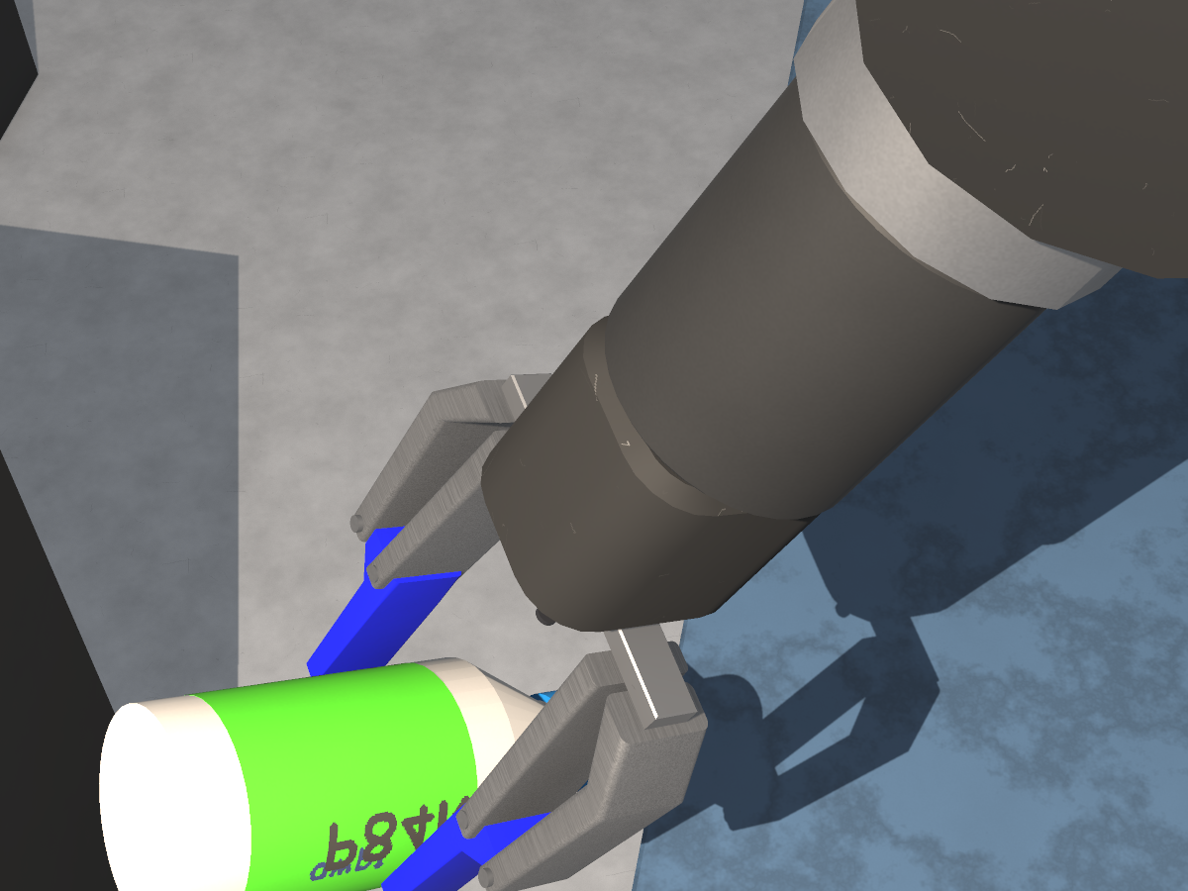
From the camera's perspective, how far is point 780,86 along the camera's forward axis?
2.456 m

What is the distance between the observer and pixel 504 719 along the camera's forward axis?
495 millimetres

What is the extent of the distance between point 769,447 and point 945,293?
1.95 inches

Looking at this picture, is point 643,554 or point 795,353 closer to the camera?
point 795,353

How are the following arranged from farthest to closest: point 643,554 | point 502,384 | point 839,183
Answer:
point 502,384 → point 643,554 → point 839,183

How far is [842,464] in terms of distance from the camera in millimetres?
346

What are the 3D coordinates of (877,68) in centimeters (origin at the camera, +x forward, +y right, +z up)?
(27.5, 4.2, 5.6)

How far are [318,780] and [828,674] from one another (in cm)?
38.9

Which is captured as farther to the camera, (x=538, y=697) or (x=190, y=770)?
(x=538, y=697)

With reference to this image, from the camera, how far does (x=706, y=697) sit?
0.801 m

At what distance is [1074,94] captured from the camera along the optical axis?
262mm

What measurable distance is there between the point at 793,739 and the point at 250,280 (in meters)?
1.582

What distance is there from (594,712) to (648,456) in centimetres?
7.8

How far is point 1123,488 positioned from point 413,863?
0.503 meters

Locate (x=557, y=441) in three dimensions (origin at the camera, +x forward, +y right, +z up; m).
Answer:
(0.375, -0.007, 0.001)

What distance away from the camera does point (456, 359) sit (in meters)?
2.165

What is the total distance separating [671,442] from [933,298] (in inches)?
2.48

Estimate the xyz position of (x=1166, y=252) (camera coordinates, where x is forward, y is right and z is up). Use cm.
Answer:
(27.6, 8.6, 2.9)

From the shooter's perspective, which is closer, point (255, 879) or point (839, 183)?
point (839, 183)

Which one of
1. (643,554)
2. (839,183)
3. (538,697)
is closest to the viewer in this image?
(839,183)

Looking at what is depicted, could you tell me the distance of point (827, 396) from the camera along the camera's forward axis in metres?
0.329

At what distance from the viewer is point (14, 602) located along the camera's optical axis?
1.103m

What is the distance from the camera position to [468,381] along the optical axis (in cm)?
214.4
